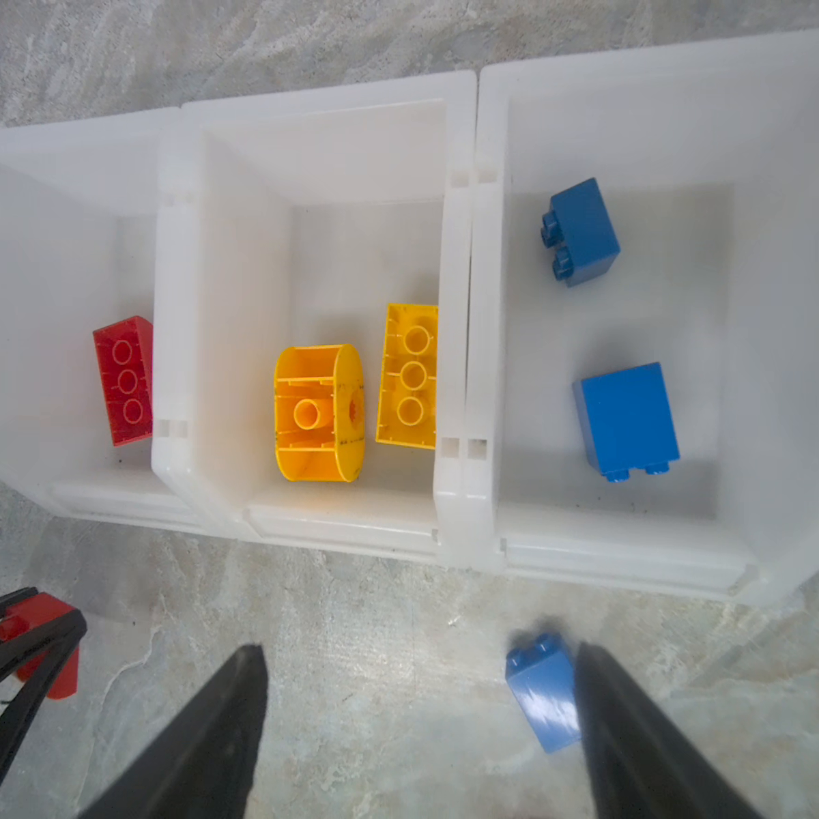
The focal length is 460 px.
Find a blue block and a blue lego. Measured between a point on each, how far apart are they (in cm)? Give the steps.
Blue block: at (625, 413), depth: about 18.9 cm
Blue lego: at (538, 669), depth: about 21.8 cm
Gap across the image: about 11.8 cm
Depth gap = 21.8 - 18.9 = 2.9 cm
Straight-line distance = sqrt(gap across the image^2 + depth gap^2) = sqrt(11.8^2 + 2.9^2) = 12.2 cm
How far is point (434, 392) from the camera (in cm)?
21.9
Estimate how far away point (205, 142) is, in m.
0.18
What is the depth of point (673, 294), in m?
0.21
